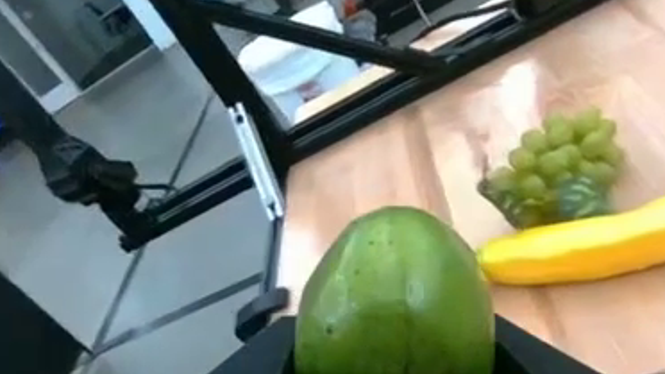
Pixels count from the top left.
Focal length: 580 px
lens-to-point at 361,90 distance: 0.771 meters
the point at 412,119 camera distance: 0.681 meters
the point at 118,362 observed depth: 2.278 meters
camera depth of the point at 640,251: 0.346 meters
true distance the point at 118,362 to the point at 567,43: 2.174 meters
